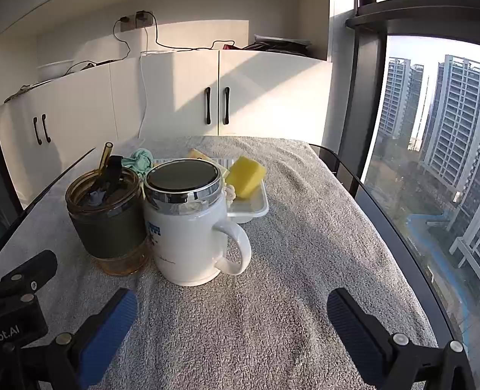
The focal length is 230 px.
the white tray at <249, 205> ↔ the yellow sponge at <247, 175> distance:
50 millimetres
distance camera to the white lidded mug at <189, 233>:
207 millimetres
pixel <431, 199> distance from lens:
694 millimetres
